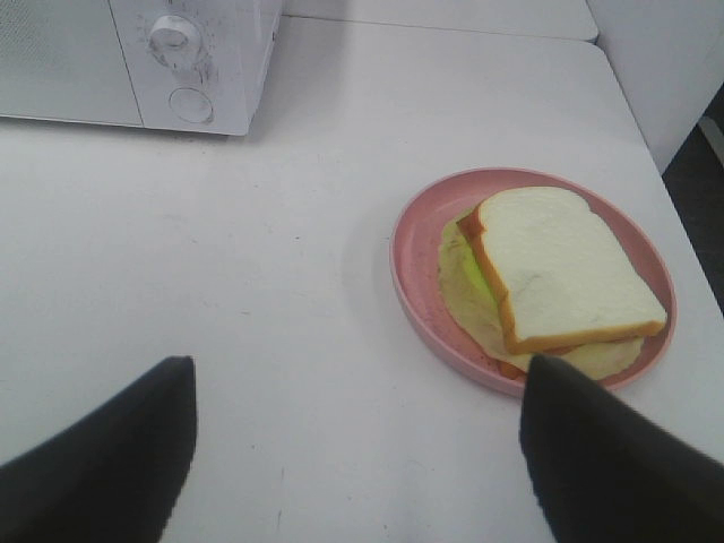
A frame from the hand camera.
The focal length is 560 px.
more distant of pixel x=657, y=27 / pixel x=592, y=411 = pixel x=657, y=27
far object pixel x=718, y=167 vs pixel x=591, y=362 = pixel x=718, y=167
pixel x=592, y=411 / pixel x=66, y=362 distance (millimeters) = 374
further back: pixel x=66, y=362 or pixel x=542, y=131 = pixel x=542, y=131
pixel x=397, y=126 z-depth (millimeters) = 564
